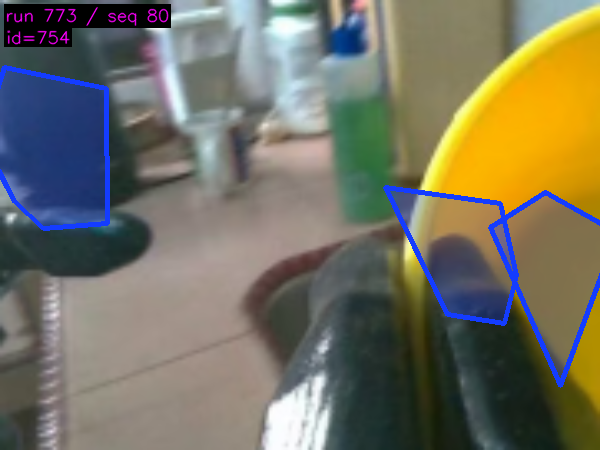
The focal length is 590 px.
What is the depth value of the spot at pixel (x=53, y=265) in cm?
24.1 centimetres.

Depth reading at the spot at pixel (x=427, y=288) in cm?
7.9 centimetres.

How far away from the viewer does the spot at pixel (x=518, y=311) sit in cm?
6.8 centimetres.

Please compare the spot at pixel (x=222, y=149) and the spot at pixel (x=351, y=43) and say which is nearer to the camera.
The spot at pixel (x=351, y=43).

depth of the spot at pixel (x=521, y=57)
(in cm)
8.0 centimetres.

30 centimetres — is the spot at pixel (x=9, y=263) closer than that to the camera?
Yes.

